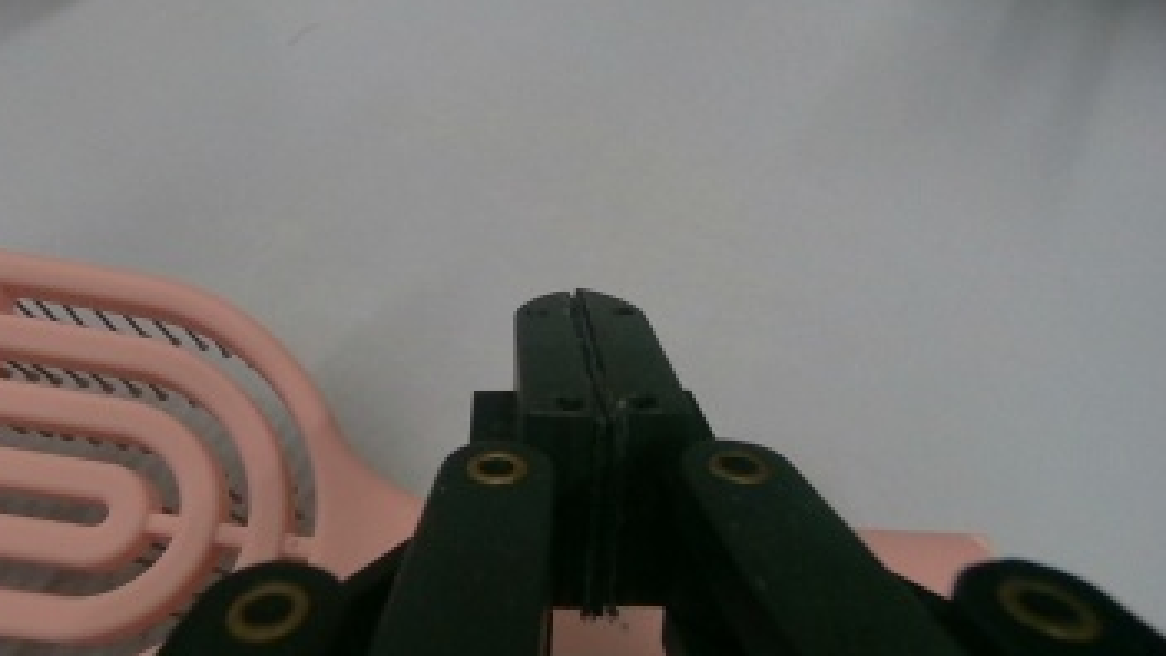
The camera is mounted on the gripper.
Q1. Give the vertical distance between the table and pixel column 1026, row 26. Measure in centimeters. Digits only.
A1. 0.0

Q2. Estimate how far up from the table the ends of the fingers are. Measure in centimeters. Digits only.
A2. 4.1

